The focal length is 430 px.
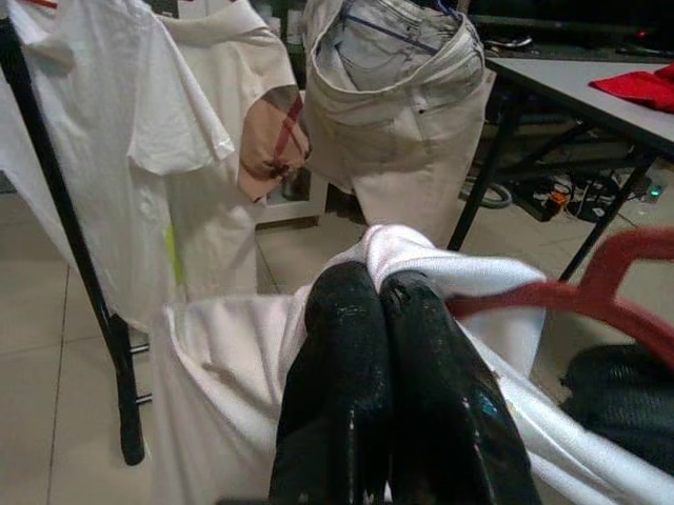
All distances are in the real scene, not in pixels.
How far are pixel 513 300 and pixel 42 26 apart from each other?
2.110ft

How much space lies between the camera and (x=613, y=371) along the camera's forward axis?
0.338 feet

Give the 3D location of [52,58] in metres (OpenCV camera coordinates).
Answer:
(-0.364, -0.240, 0.531)

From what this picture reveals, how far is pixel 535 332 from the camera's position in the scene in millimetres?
108

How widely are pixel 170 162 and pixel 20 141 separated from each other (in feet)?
0.805

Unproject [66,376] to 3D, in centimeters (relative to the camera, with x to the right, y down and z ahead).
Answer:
(-60.3, 27.7, 92.4)

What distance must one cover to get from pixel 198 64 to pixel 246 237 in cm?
27.9

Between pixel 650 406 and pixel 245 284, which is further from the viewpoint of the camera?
pixel 245 284

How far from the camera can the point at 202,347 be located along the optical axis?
5.60 inches

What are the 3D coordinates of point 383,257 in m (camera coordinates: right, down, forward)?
(0.009, 0.002, 0.092)

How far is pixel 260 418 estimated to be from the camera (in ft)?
0.418

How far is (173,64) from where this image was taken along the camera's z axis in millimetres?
495

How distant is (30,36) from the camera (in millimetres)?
518

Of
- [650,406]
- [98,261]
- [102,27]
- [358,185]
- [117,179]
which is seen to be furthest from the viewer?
[358,185]

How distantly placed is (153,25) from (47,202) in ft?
1.154

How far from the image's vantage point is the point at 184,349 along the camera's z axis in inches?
5.75

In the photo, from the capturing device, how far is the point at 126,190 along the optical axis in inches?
23.86

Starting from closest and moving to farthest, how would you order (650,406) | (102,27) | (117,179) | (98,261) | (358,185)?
(650,406), (102,27), (117,179), (98,261), (358,185)

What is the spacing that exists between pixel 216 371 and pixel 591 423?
104mm

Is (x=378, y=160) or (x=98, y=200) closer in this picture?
(x=98, y=200)

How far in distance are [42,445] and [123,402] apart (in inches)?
6.07

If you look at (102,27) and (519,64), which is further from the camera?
(519,64)

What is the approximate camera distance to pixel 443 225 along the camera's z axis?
0.871 m
